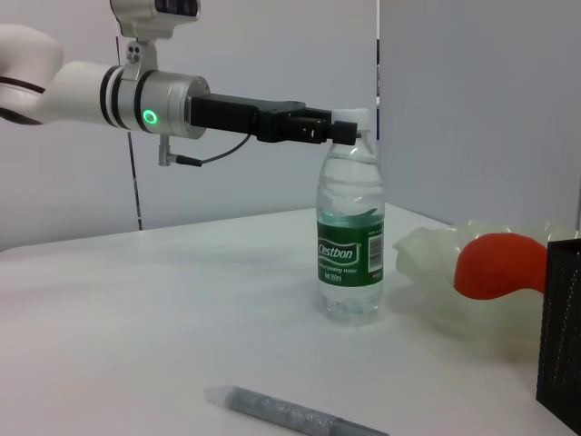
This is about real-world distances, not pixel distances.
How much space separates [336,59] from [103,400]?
65.5 centimetres

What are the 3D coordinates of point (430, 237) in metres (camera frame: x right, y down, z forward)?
(0.137, 0.019, 0.564)

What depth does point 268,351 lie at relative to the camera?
448mm

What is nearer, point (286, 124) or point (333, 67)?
point (286, 124)

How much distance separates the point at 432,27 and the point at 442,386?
0.544 meters

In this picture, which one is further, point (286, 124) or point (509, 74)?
point (509, 74)

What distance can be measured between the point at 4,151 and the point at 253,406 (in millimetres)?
595

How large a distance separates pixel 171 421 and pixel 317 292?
0.782 feet

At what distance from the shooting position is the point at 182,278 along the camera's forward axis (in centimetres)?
62.1

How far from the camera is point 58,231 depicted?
815mm

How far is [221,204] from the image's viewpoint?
0.889 meters

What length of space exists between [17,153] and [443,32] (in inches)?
23.98

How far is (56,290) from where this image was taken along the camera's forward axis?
599 millimetres

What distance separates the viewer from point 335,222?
45.8 cm

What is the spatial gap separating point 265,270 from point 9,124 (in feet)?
1.386

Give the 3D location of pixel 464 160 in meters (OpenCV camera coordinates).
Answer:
(0.226, -0.079, 0.745)

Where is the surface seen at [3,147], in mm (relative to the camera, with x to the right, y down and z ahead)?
(-404, -99, 765)

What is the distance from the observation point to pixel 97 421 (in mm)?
364

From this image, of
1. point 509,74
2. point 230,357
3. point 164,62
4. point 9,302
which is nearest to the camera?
point 230,357

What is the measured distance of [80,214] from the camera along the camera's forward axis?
2.691 ft

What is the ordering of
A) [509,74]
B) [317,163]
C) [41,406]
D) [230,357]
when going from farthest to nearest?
[317,163] > [509,74] > [230,357] > [41,406]

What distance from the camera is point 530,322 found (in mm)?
421

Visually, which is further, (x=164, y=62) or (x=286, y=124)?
(x=164, y=62)
